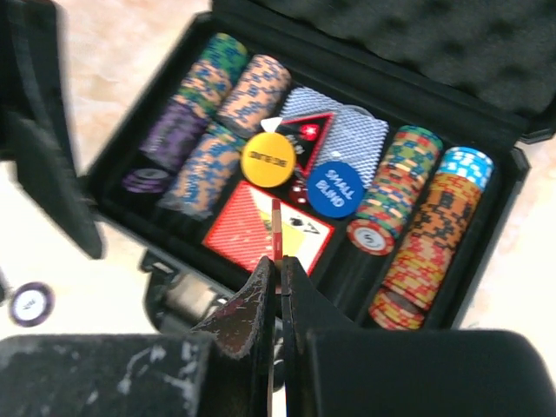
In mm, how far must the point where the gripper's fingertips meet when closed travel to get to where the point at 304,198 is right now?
179

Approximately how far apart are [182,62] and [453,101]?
240 mm

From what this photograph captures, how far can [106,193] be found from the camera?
0.331 m

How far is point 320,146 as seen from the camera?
1.049 feet

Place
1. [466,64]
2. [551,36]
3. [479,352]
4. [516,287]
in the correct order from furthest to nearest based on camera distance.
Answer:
[516,287] → [466,64] → [551,36] → [479,352]

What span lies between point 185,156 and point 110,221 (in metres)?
0.082

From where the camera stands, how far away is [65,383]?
31 millimetres

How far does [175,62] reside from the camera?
1.129ft

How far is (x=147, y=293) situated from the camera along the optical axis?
0.314m

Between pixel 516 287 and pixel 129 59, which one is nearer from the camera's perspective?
pixel 516 287

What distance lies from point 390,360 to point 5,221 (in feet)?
1.435

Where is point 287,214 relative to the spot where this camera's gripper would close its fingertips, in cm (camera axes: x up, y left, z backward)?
(1.7, -0.6, -16.9)

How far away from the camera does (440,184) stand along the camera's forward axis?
0.302 meters

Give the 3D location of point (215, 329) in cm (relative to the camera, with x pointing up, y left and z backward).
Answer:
(-2.5, 1.3, -7.7)

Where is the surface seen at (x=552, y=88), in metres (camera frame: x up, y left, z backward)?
(0.091, -0.207, -0.273)

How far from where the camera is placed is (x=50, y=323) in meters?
0.344

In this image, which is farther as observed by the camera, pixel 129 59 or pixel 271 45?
pixel 129 59

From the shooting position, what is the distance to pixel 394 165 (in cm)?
30.4

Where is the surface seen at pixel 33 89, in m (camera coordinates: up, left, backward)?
(0.055, 0.113, -0.177)

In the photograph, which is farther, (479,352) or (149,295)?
(149,295)

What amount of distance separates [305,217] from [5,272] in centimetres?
28.8

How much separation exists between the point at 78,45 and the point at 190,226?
25.5cm

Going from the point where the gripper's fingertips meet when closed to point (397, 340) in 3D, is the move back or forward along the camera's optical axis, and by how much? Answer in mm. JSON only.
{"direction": "back", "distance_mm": 116}

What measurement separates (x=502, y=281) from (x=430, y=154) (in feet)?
0.425

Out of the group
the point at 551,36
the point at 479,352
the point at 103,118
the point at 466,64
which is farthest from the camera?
the point at 103,118

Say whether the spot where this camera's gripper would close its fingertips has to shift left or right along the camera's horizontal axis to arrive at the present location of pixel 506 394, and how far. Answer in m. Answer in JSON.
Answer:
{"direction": "right", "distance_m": 0.017}

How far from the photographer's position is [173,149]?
1.077 ft
